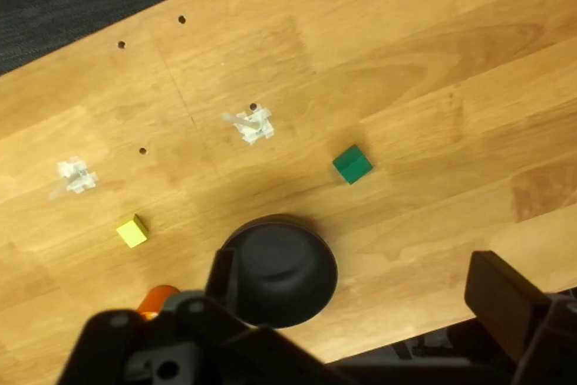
### Quick one: the green block at x=353, y=164 wider than 4 inches?
no

### Considering only the image's vertical axis, to reach the green block at x=353, y=164, which way does the black bowl at x=284, y=275 need to move?
up

